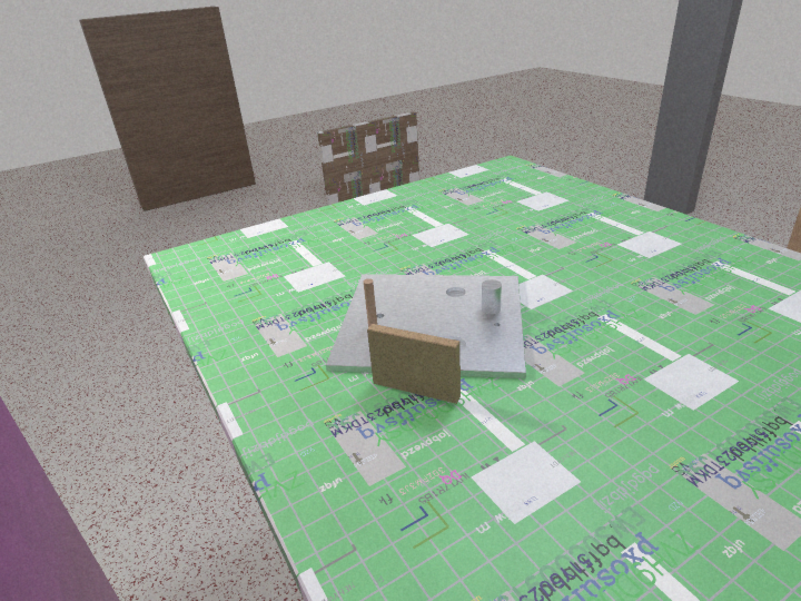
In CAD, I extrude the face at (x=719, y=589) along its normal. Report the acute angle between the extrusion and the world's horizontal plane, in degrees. 90
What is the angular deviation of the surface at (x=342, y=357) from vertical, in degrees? 90
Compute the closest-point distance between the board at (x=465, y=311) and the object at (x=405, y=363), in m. 0.007
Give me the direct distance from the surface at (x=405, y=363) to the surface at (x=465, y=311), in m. 0.149
